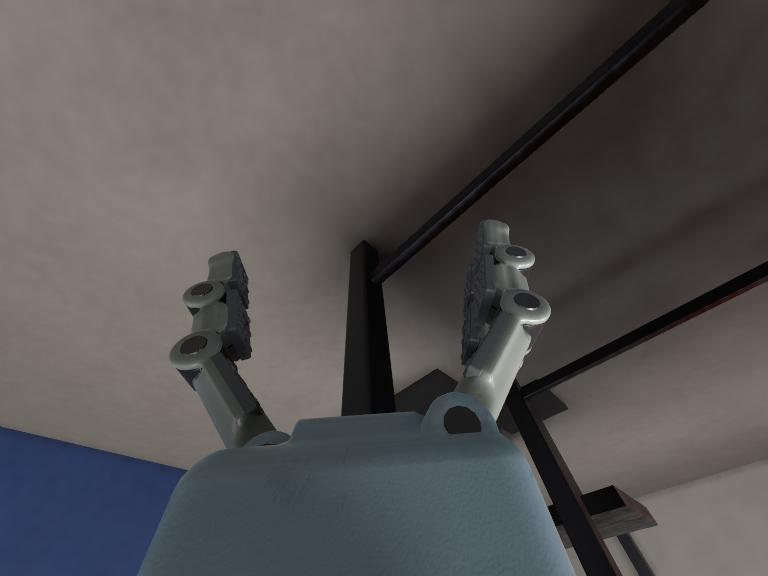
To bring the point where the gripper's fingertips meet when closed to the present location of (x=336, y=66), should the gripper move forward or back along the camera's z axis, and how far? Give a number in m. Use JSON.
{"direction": "forward", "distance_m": 0.471}

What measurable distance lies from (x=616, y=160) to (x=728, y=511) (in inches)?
139.08

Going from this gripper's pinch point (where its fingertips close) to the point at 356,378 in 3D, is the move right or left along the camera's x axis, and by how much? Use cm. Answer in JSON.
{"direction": "left", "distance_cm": 3.4}

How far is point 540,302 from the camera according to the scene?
0.087m

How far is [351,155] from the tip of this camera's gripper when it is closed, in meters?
0.675

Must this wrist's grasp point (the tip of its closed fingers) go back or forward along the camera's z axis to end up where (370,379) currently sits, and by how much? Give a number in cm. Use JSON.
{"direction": "forward", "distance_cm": 30.5}

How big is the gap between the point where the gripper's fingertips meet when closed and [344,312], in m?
0.914

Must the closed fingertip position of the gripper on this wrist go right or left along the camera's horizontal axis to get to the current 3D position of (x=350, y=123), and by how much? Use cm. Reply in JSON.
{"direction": "left", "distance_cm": 7.1}

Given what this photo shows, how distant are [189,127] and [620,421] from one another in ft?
8.379

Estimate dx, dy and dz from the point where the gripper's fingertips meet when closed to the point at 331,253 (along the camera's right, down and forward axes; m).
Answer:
(-0.158, -0.098, 0.746)

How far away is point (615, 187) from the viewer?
0.828 metres

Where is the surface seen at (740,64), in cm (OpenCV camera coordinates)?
(86.9, -54.5, 66.8)

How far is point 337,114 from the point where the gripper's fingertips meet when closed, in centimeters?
67.4

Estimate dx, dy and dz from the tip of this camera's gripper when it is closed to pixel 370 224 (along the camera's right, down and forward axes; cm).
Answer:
(-2.9, -18.1, 69.7)

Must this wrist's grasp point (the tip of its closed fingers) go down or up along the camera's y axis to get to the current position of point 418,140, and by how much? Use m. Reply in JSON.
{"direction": "up", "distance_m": 0.371}

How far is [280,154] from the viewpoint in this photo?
712 millimetres

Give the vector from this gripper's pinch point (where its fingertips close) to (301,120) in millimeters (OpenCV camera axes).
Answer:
(-190, -397, 527)

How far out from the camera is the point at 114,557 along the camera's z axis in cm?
131.1

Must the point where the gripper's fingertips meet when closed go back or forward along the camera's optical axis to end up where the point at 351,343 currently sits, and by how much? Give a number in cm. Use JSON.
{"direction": "forward", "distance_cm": 40.1}

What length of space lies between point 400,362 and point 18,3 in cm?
137.7
